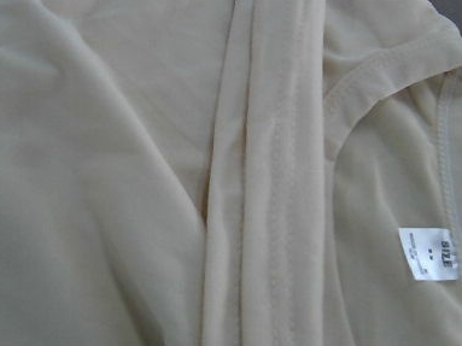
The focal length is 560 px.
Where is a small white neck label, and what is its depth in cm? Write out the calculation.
Location: (430, 251)
Opposite edges: (428, 228), (428, 280)
Apparent size = 280 - 228 = 52 px
Physical size ≈ 2.0 cm
Distance from the camera = focal length × physical size / apparent size = 560 × 2.0 / 52 = 21.5 cm
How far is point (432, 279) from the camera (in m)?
0.215
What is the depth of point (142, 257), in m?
0.214
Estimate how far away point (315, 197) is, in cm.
21.8
